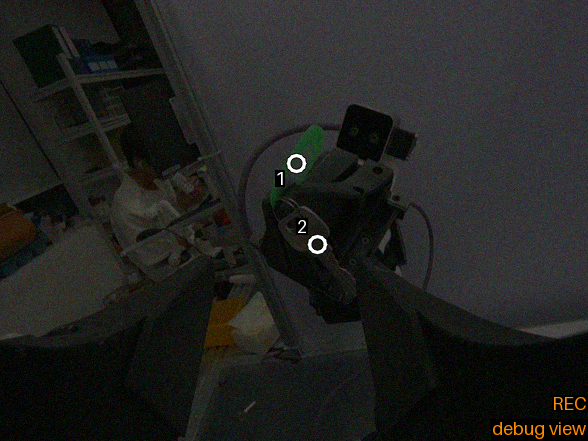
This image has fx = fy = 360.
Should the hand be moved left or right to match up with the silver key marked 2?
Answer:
right
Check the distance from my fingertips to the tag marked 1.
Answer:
about 5.0cm
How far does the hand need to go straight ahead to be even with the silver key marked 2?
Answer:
about 2.6cm
